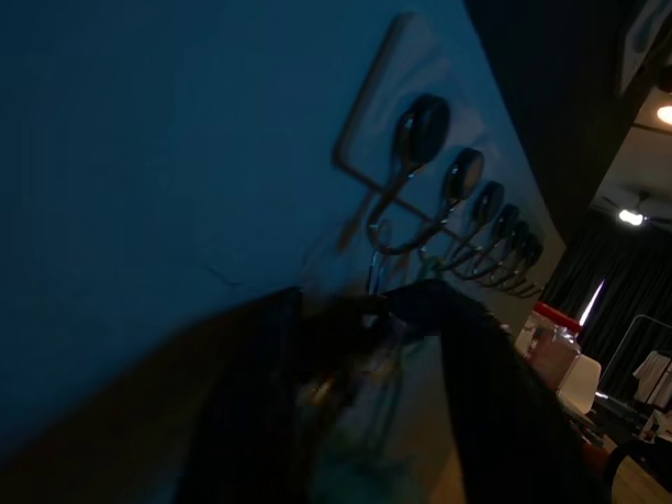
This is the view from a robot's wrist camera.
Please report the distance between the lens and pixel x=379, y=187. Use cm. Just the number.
11.4
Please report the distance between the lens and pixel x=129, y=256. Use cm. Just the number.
7.4
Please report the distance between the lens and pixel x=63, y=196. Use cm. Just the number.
6.3
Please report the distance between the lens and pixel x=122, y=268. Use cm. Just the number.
7.4
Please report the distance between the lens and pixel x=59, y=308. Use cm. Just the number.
6.9
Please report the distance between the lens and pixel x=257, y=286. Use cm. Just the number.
9.6
